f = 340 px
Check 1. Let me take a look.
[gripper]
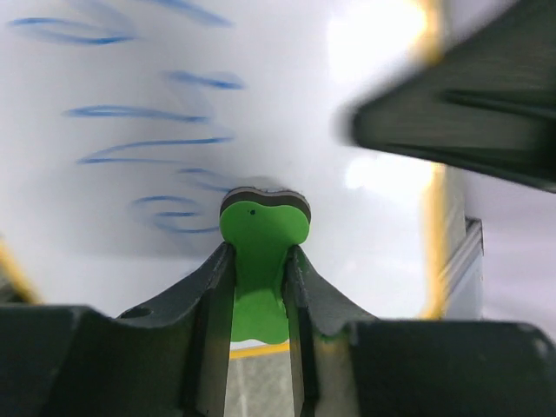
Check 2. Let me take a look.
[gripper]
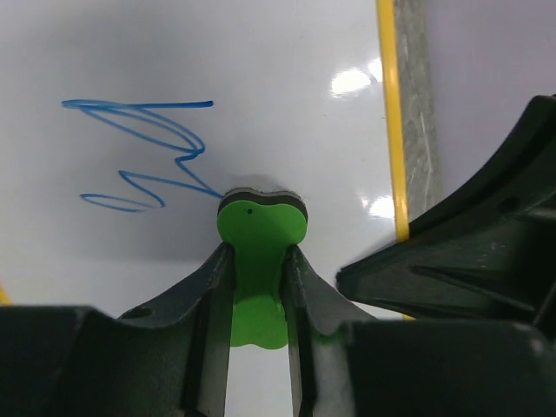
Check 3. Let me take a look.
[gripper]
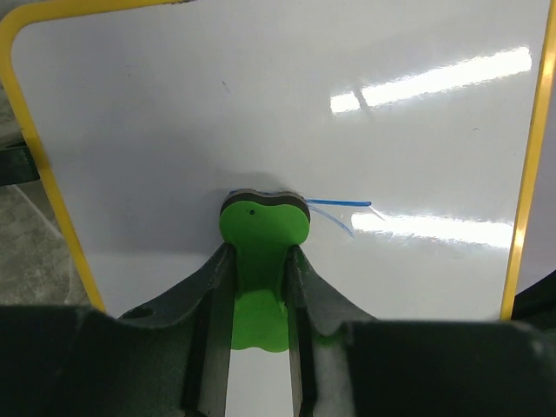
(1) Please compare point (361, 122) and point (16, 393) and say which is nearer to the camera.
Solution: Point (16, 393).
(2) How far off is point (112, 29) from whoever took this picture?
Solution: 0.12 m.
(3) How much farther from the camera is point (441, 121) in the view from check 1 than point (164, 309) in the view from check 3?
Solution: 0.04 m.
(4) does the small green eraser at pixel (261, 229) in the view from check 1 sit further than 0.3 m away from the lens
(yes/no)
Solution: No.
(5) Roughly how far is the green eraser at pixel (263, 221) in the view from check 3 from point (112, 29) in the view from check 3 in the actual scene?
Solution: 0.09 m.
